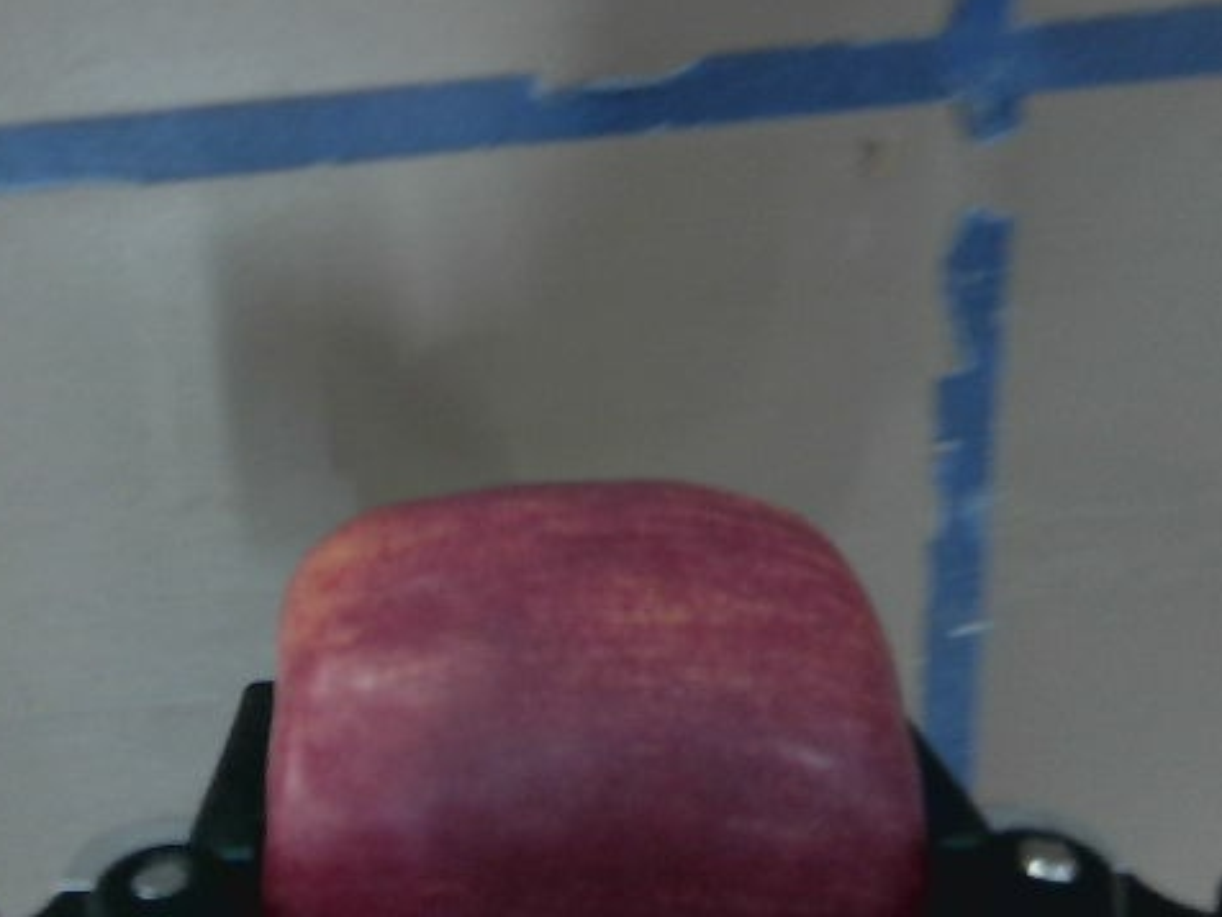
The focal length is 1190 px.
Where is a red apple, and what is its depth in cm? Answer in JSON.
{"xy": [581, 699], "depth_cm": 12.1}
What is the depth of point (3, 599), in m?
0.175
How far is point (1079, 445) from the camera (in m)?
0.179
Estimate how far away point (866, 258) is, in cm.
16.8
